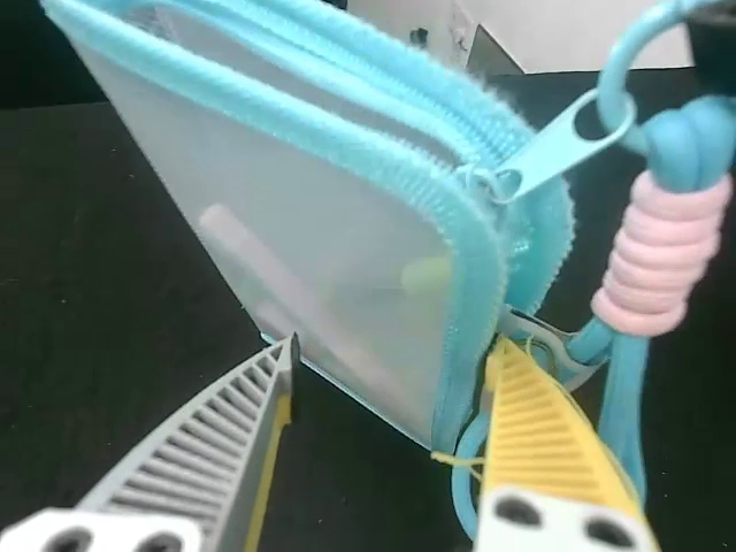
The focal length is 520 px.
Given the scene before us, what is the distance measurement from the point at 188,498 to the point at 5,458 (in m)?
0.279

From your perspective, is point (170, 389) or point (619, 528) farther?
point (170, 389)

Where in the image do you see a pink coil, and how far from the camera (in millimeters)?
(650,260), 116 millimeters

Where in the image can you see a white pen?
[289,301]

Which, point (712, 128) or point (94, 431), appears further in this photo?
point (94, 431)

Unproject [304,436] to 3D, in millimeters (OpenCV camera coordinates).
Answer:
(-37, 93, 302)

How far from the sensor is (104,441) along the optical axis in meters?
0.297

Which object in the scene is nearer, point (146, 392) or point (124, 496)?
point (124, 496)

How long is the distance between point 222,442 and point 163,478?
1.2 centimetres

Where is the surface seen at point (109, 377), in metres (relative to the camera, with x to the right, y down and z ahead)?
(-0.164, 0.065, 0.331)

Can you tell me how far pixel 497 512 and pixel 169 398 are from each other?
0.922ft

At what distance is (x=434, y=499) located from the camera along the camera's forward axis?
0.279 metres

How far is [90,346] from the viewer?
1.150 feet

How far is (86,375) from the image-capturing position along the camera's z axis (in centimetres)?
33.2

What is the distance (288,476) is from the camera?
285 millimetres

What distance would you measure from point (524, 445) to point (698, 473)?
268 mm

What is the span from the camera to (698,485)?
0.288m

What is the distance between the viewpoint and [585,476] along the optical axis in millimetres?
86

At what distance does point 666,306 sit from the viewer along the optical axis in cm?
12.0
